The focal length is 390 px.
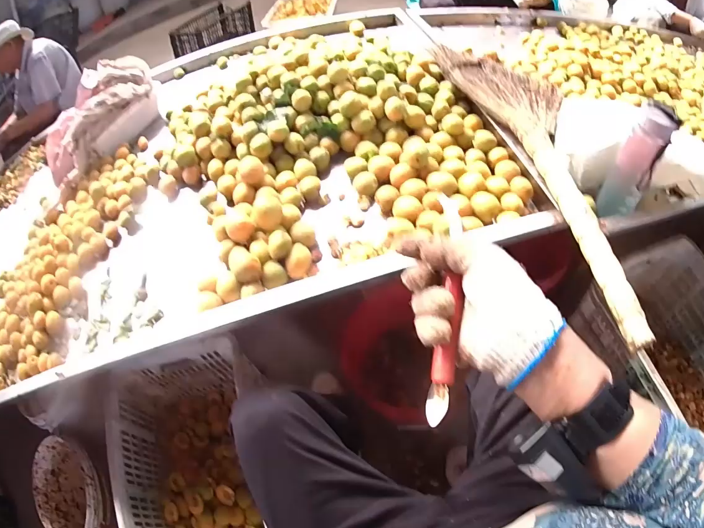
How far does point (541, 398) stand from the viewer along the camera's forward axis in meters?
0.237

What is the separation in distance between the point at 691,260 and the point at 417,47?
0.889m

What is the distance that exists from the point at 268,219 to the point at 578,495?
21.22 inches

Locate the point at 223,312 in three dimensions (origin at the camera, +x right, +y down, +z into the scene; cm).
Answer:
(-19.5, 6.8, 55.0)

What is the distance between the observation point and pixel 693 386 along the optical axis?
662mm

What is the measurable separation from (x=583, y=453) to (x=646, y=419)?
0.179ft

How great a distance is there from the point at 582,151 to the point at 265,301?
0.595m

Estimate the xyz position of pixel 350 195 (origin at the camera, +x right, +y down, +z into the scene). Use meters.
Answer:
(-0.006, -0.117, 0.665)

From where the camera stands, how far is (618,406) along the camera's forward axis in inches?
8.02

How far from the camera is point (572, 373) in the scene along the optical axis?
22.3 cm

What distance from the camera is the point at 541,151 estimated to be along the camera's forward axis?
0.585 m

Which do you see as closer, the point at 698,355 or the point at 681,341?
the point at 698,355

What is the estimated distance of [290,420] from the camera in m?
0.412

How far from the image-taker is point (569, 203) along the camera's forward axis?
20.05 inches

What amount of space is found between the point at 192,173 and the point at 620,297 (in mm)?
801

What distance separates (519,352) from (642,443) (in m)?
0.116

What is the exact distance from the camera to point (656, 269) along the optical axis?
2.365 ft

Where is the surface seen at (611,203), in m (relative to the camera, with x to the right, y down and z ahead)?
(0.431, -0.111, 0.541)

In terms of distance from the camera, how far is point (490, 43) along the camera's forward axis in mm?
989
